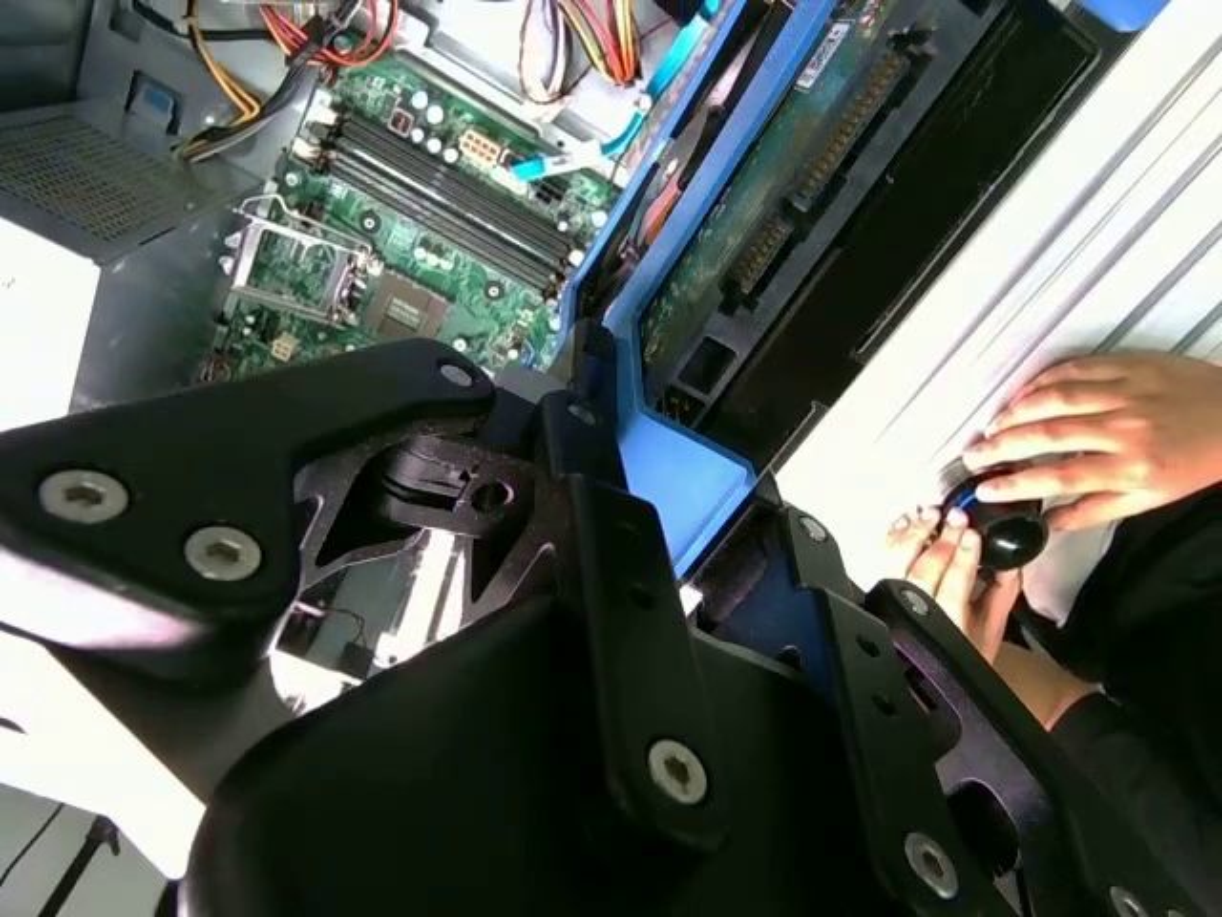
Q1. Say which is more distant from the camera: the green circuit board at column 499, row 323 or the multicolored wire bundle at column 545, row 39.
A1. the green circuit board

